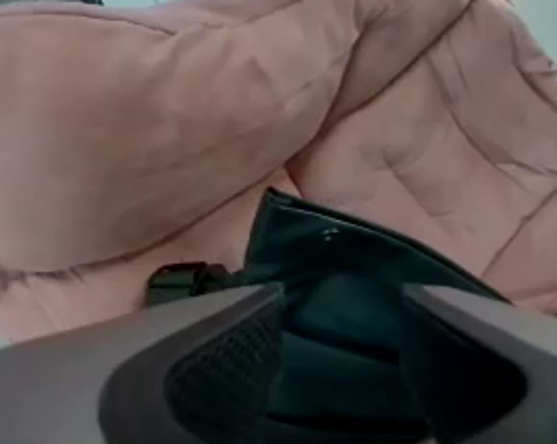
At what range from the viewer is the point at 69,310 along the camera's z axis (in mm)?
217

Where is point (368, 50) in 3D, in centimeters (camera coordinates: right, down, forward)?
(12.1, -23.4, 37.3)

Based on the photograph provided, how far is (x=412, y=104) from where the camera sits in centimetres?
44.5

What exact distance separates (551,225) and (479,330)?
509 millimetres

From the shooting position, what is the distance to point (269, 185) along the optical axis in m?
0.41

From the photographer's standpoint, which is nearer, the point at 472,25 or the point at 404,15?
the point at 404,15

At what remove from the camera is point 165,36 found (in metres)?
0.17

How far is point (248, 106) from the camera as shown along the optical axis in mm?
249

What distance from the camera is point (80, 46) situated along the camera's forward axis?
0.451 ft

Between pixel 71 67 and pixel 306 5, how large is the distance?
0.837ft

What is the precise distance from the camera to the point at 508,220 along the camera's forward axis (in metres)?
0.45

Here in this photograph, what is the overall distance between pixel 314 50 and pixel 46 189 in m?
0.28

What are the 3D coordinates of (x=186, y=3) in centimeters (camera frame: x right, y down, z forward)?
(-8.5, -17.6, 21.9)

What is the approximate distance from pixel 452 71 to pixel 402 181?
20.7 cm

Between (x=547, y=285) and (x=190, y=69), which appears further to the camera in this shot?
(x=547, y=285)

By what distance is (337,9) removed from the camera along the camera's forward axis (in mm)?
306

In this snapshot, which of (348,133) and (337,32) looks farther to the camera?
(348,133)

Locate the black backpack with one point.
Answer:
(316, 247)

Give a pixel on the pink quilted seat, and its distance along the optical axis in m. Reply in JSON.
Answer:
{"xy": [375, 96], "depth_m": 0.446}
